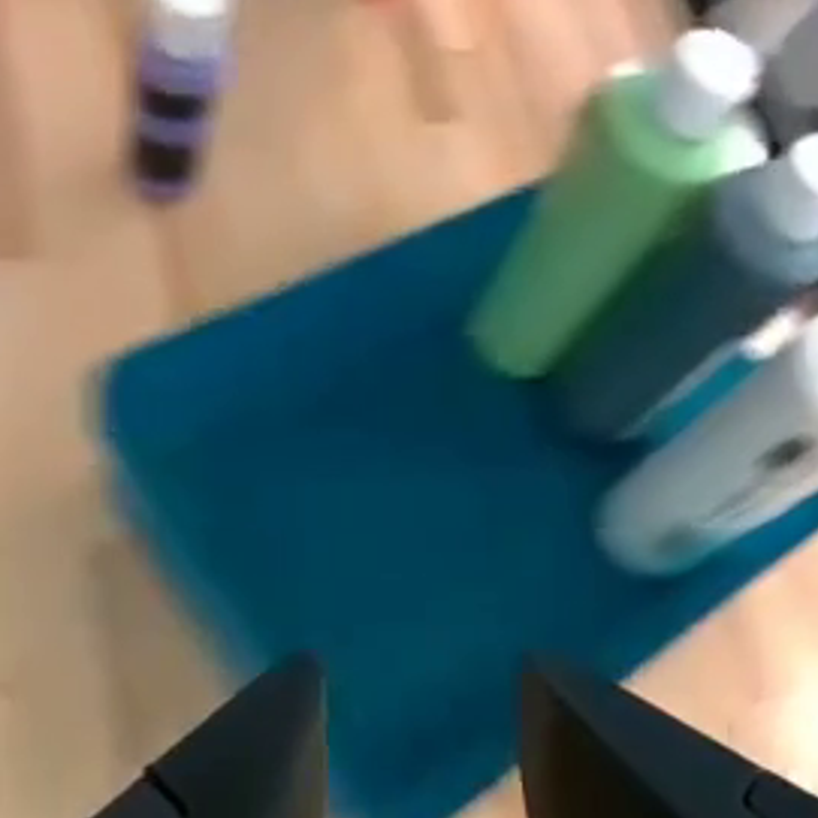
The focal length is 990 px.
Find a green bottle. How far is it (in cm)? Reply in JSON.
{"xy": [665, 137], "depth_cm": 33.2}
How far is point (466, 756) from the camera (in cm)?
36.9
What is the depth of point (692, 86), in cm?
31.6
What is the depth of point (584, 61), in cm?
55.5
